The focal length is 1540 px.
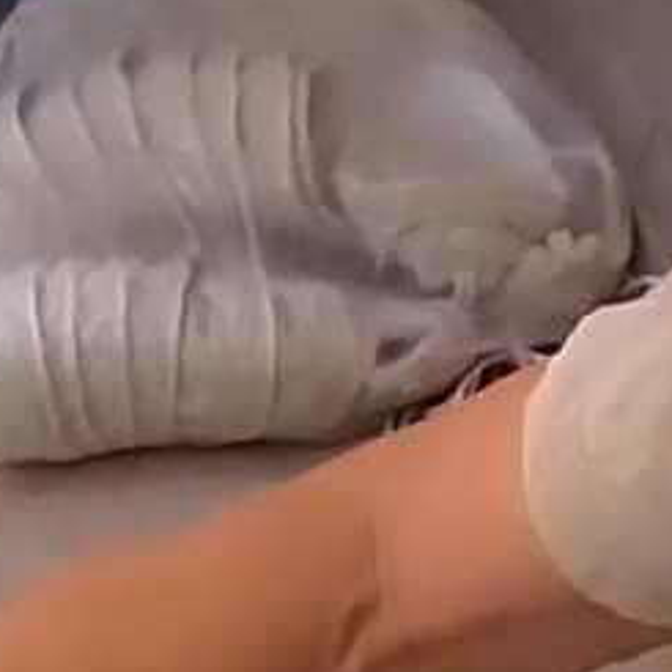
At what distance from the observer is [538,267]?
118.1 centimetres

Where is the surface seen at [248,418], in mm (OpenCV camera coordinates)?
(-62, 58, 1083)

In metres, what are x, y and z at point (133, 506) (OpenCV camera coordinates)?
(-0.147, 0.123, 1.108)

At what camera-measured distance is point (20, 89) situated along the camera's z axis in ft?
4.032

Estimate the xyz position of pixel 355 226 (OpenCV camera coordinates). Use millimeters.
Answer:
(14, -81, 1162)

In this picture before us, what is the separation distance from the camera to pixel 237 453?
1134 mm

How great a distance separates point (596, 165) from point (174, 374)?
0.381 m

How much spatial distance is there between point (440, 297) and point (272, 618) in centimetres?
85.8

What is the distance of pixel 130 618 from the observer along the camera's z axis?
30.7 centimetres

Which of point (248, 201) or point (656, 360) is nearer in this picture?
point (656, 360)

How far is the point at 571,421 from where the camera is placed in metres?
0.310

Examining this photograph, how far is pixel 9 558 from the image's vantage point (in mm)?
1055

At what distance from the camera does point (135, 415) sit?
1.063 meters

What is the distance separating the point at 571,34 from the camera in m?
1.216

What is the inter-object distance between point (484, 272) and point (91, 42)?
0.361 m

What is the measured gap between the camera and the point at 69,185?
3.720 feet

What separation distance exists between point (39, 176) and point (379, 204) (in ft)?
0.830

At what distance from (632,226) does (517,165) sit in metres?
0.098

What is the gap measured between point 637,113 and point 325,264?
0.262 m
